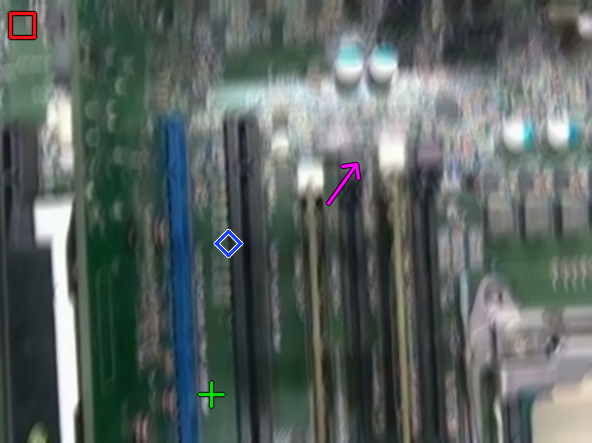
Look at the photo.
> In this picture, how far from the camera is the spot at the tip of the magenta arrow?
Depth: 16.9 cm.
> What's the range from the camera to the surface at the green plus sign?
That's 18.8 cm.
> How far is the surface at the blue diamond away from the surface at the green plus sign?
About 4.2 cm, straight-line.
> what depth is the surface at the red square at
I'd estimate 19.3 cm.
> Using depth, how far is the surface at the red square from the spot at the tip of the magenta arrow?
Roughly 10.2 cm in a straight line.
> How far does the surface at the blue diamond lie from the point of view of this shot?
Roughly 18.8 cm.
